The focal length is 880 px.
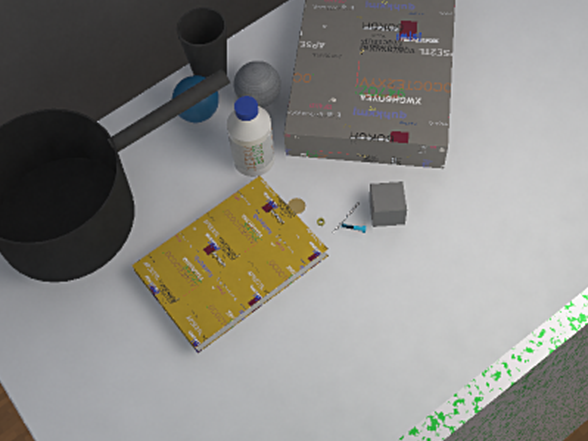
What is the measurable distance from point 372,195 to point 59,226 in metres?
0.420

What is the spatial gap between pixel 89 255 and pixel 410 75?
1.612 feet

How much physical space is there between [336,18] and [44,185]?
476 mm

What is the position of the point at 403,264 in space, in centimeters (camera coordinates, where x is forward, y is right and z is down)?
(113.1, 13.7, 5.5)

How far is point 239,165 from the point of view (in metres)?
1.188

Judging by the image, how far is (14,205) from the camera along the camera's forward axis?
3.906 ft

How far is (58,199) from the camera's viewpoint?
1.192 metres

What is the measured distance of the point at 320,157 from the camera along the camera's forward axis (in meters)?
1.207

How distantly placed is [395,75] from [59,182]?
0.486 meters

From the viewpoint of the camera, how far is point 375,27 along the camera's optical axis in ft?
4.083

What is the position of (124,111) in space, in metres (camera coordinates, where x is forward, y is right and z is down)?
(1.263, -0.247, -0.159)

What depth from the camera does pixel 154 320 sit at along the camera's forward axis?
1107mm

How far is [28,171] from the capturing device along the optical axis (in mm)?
1214

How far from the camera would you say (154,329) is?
1.101 meters
